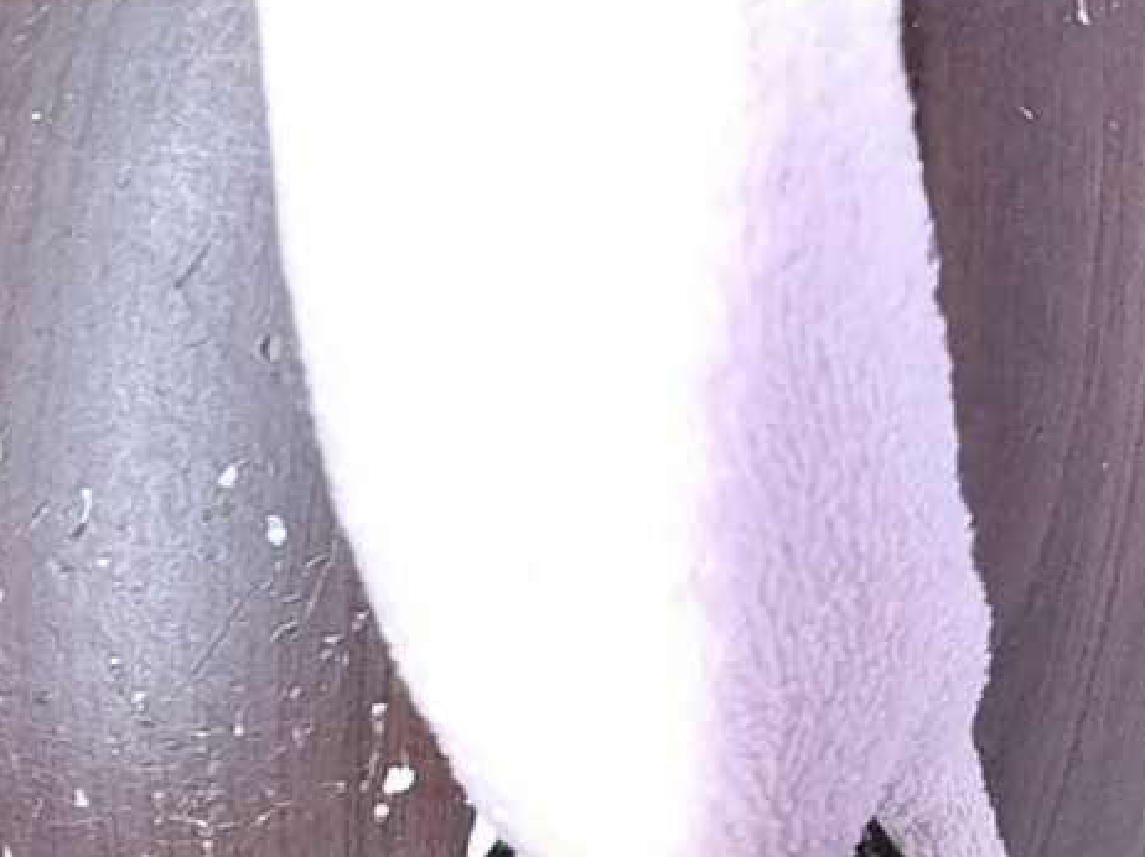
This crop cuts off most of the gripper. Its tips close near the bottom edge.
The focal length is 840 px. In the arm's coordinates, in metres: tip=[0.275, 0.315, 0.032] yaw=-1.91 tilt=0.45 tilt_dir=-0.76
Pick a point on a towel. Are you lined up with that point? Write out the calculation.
Towel: at (603, 211)
Going straight down, the gripper lands at: (692, 848)
Offset right in the image: about -0.013 m
Offset up in the image: about 0.067 m
Image right, in the arm's axes = (cos(yaw), sin(yaw)) = (cos(-1.91), sin(-1.91)) = (-0.333, -0.943)
Image up, in the arm's axes = (-sin(yaw), cos(yaw)) = (0.943, -0.333)
Move = offset right * image right + offset up * image up = -0.013 * (-0.333, -0.943) + 0.067 * (0.943, -0.333) = (0.068, -0.010) m
Goal = tip + move = (0.275, 0.315) + (0.068, -0.010) = (0.343, 0.305) m
Distance to move = sqrt(0.068^2 + (-0.010)^2) = 0.069 m
Lined up (within 0.02 m)? 0.069 >= 0.02, so no
